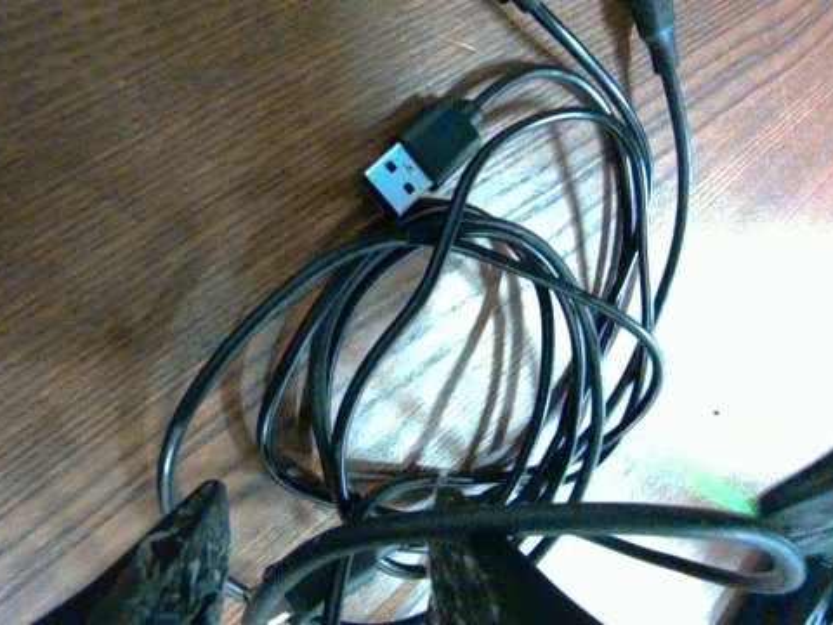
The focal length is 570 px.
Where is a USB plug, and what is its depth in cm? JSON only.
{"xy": [434, 148], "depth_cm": 13.0}
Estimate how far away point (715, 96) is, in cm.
20.6
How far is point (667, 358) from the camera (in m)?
0.229
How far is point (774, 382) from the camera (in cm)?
30.4
